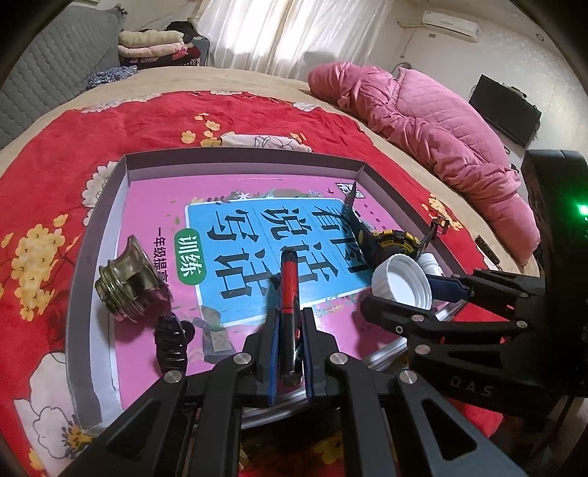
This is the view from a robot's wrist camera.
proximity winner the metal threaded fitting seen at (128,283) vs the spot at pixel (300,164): The metal threaded fitting seen at (128,283)
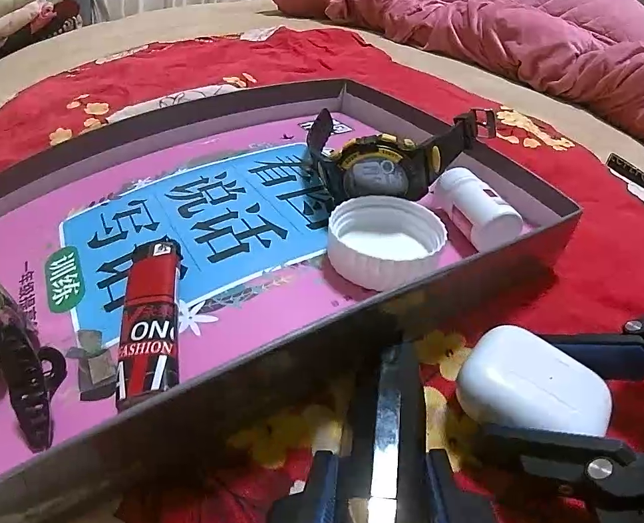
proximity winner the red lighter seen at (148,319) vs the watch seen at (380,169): The red lighter
